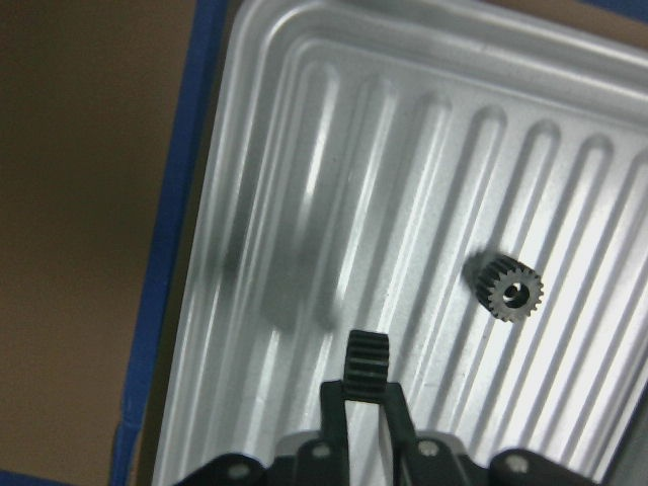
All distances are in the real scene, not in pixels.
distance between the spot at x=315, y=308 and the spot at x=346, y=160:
5.6 centimeters
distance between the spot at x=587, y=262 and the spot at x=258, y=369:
13.1 centimeters
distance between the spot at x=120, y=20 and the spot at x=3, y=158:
6.4 centimeters
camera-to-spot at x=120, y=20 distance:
15.4 centimeters
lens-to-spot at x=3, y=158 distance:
16.4 centimeters
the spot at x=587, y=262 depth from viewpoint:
17.6 centimeters
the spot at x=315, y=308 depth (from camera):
17.8 centimeters
